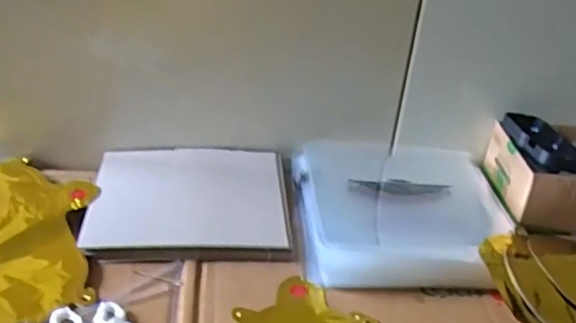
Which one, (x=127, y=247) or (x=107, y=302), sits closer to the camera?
(x=107, y=302)

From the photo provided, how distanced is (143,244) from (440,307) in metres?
0.288

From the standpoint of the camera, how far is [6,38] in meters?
0.642

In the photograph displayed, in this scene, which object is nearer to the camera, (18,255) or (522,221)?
(18,255)

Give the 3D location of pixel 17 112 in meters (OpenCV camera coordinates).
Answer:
(-0.303, -0.055, 0.681)

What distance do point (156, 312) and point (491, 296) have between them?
0.307 m

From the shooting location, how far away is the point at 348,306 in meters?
0.545

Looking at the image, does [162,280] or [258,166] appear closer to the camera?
[162,280]

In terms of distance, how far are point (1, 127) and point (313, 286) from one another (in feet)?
1.311

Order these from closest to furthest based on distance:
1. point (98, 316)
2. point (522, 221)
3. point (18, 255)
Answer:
point (98, 316) → point (18, 255) → point (522, 221)

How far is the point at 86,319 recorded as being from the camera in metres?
0.501

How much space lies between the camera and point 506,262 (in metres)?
0.565

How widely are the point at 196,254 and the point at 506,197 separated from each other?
1.143ft

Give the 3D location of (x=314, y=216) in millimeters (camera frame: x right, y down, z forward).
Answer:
(27, 56, 618)

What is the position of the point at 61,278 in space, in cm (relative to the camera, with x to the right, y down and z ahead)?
(-19.9, 10.3, 53.4)

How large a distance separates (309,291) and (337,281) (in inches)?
1.12

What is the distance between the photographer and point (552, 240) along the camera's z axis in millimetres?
657

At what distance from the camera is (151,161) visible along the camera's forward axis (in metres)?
0.680

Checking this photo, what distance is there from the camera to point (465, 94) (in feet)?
2.881

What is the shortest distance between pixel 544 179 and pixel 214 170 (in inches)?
13.79

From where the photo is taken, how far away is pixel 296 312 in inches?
20.81

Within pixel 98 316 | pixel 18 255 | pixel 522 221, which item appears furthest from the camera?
pixel 522 221

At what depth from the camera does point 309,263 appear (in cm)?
57.6
